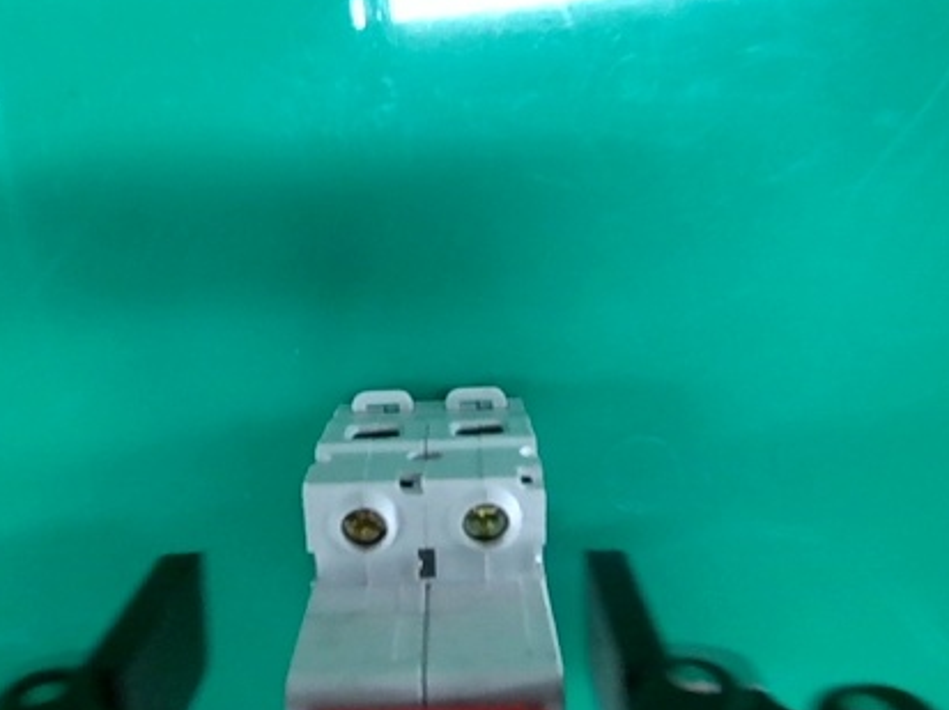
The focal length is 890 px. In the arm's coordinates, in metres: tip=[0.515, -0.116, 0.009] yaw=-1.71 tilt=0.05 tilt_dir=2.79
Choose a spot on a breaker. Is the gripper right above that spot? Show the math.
Breaker: pixel (423, 628)
Going straight down, the gripper lands at: (396, 558)
Offset right in the picture: about 0.008 m
Offset up in the picture: about 0.017 m, after correcting for the viewing angle (in raw pixels, the point is below the landing spot)
Picture right, in the arm's axes = (cos(yaw), sin(yaw)) = (cos(-1.71), sin(-1.71)) = (-0.139, -0.990)
Picture up, in the arm's axes = (-sin(yaw), cos(yaw)) = (0.990, -0.139)
Move = offset right * picture right + offset up * picture up = 0.008 * (-0.139, -0.990) + 0.017 * (0.990, -0.139) = (0.016, -0.010) m
Goal = tip + move = (0.515, -0.116) + (0.016, -0.010) = (0.531, -0.126) m
Length of the move = sqrt(0.016^2 + (-0.010)^2) = 0.019 m
Lined up (within 0.02 m)? 0.019 < 0.02, so yes
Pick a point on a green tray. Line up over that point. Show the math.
Green tray: pixel (676, 168)
Going straight down, the gripper lands at: (396, 558)
Offset right in the picture: about 0.053 m
Offset up in the picture: about 0.075 m
Picture right, in the arm's axes = (cos(yaw), sin(yaw)) = (cos(-1.71), sin(-1.71)) = (-0.139, -0.990)
Picture up, in the arm's axes = (-sin(yaw), cos(yaw)) = (0.990, -0.139)
Move = offset right * picture right + offset up * picture up = 0.053 * (-0.139, -0.990) + 0.075 * (0.990, -0.139) = (0.067, -0.063) m
Goal = tip + move = (0.515, -0.116) + (0.067, -0.063) = (0.582, -0.179) m
Length of the move = sqrt(0.067^2 + (-0.063)^2) = 0.092 m
Lined up before the move (within 0.02 m)? 0.092 >= 0.02, so no
